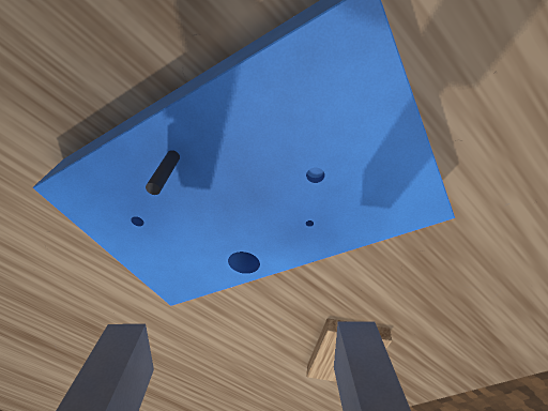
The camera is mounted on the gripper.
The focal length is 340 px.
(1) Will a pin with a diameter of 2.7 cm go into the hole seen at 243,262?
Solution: No
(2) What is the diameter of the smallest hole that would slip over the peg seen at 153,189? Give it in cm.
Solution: 0.6 cm
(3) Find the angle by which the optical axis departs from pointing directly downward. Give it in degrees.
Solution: 39°
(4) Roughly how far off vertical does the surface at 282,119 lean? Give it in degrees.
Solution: 90°
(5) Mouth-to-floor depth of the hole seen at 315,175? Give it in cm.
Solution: 0.4 cm
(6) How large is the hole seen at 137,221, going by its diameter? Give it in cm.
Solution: 0.7 cm
